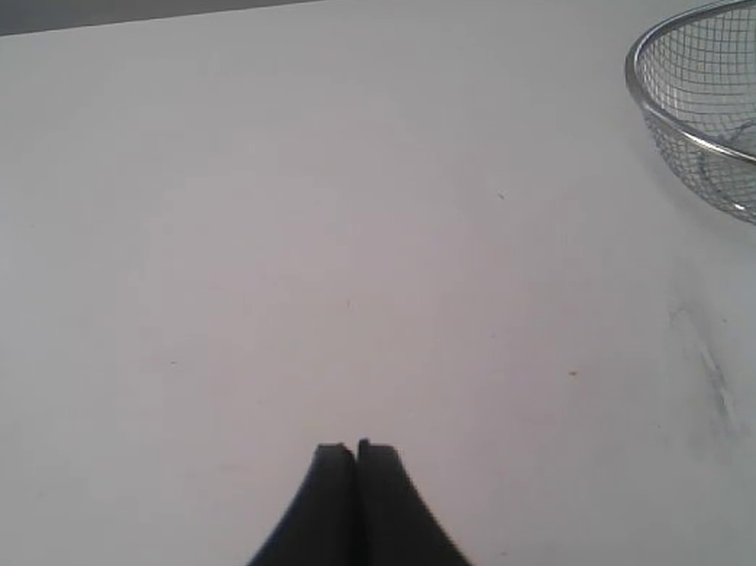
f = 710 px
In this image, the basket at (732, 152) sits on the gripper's right.
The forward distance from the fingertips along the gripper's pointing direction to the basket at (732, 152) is 21.4 centimeters.
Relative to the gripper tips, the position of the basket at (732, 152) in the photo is higher.
